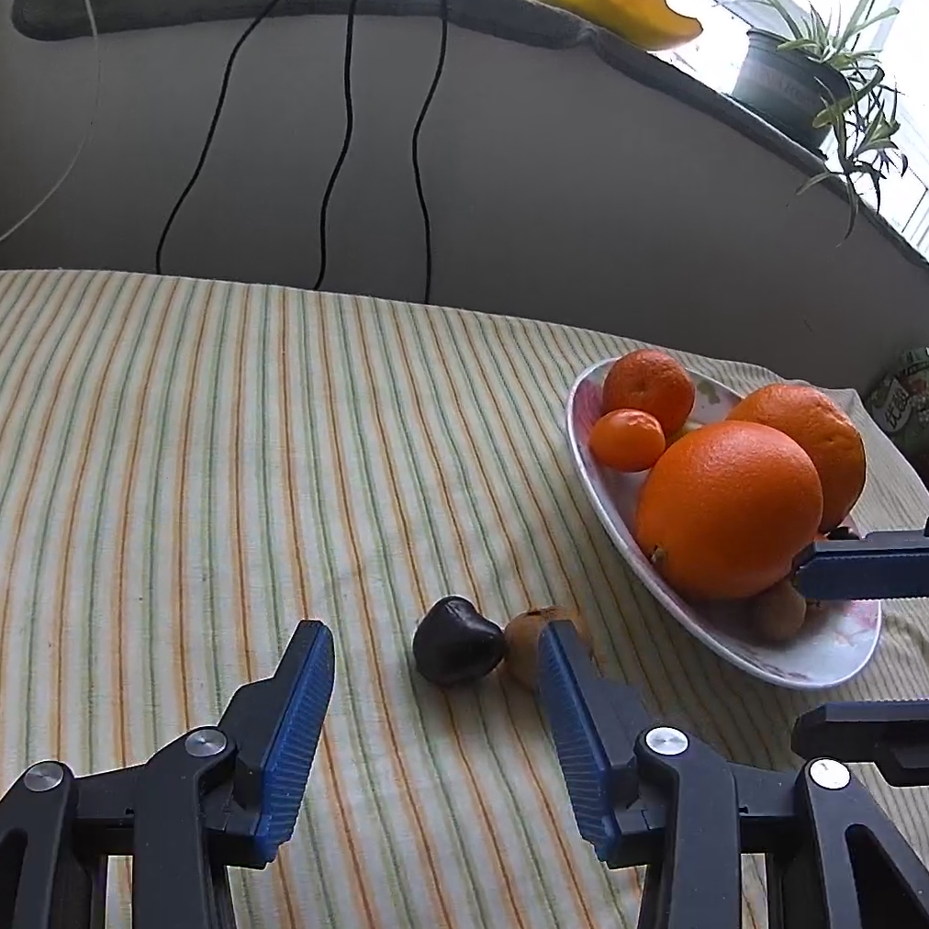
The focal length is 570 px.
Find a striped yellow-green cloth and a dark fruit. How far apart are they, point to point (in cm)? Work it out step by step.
Striped yellow-green cloth: pixel (79, 476), depth ≈ 16.6 cm
Dark fruit: pixel (456, 641), depth ≈ 15.2 cm
Gap in the image plane ≈ 13.6 cm
Depth gap = 16.6 − 15.2 = 1.4 cm
Distance = √(gap in the image plane² + depth gap²) = √(13.6² + 1.4²) = 13.7 cm
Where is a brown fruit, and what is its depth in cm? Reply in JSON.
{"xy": [777, 608], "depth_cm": 18.4}
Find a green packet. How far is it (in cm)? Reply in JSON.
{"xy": [912, 407], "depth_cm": 65.6}
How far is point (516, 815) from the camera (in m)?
0.135
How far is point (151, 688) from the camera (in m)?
0.131
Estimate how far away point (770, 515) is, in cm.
16.7
